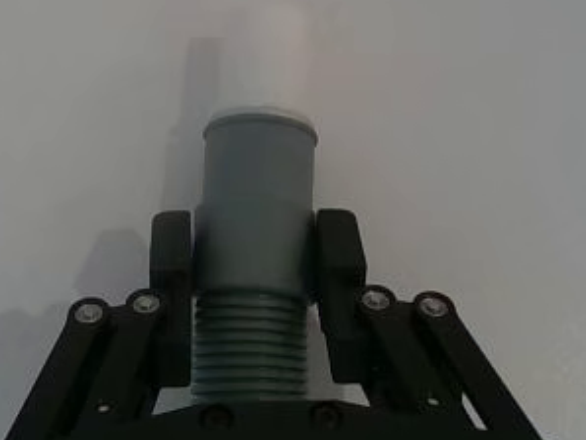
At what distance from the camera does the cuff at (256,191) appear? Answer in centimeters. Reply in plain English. The depth of the cuff at (256,191) is 16 centimeters.
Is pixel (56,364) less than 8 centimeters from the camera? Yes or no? No
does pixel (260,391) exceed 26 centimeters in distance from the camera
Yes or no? No
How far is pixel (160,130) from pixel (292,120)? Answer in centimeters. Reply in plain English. The actual distance between pixel (160,130) and pixel (292,120) is close to 4 centimeters.
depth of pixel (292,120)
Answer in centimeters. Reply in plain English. From the lens, pixel (292,120) is about 17 centimeters away.
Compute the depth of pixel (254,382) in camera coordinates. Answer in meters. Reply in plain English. The distance from the camera to pixel (254,382) is 0.16 meters.
